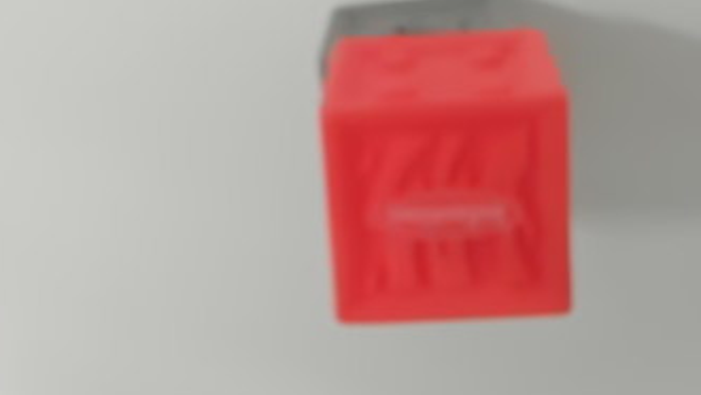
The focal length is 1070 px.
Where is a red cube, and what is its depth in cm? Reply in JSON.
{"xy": [442, 124], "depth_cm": 23.3}
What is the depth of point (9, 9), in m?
0.331
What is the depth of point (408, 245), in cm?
23.8
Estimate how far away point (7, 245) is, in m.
0.353
